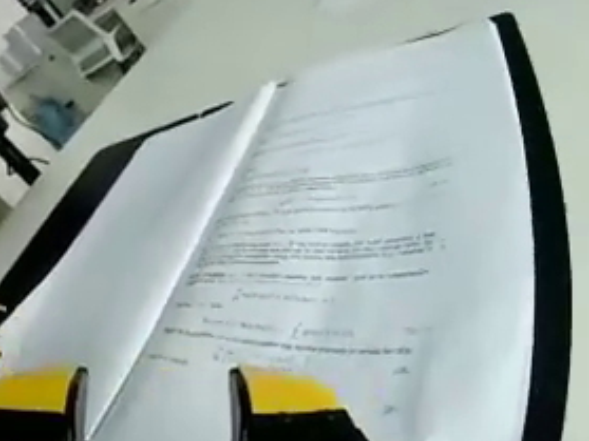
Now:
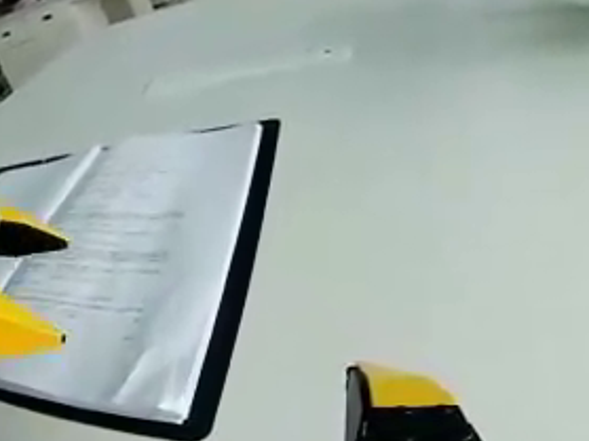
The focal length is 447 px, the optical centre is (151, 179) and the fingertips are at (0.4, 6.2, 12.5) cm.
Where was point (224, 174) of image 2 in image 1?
[473, 94]
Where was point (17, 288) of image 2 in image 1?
[185, 315]
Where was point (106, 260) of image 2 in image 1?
[330, 259]
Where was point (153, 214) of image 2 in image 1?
[387, 171]
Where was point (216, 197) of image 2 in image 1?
[476, 130]
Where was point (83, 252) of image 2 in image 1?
[288, 248]
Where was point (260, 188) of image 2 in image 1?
[533, 109]
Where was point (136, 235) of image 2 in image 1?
[369, 210]
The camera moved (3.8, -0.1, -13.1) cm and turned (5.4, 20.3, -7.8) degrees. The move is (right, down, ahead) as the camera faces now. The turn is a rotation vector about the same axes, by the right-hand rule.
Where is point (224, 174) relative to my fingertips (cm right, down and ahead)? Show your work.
Match in image 1: (473, 94)
Lens distortion: too large to triangulate
Depth ≈ 37.4 cm
Right of the camera = (x - centre x) × depth / focal length = (224 - 151) × 37.4 / 447 = 6.1 cm
Down from the camera = (y - centre y) × depth / focal length = (174 - 179) × 37.4 / 447 = -0.4 cm
Offset = (right, down, depth) - fingertips = (6.1, -0.4, 37.4) - (0.4, 6.2, 12.5) = (5.7, -6.6, 24.9) cm
Would the fingertips close on that exact spot? no
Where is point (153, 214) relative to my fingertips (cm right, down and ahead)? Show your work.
Match in image 1: (387, 171)
Lens distortion: too large to triangulate
Depth ≈ 35.9 cm
Right of the camera = (x - centre x) × depth / focal length = (153 - 151) × 35.9 / 447 = 0.2 cm
Down from the camera = (y - centre y) × depth / focal length = (214 - 179) × 35.9 / 447 = 2.8 cm
Offset = (right, down, depth) - fingertips = (0.2, 2.8, 35.9) - (0.4, 6.2, 12.5) = (-0.2, -3.4, 23.4) cm
Would the fingertips close on that exact spot? no
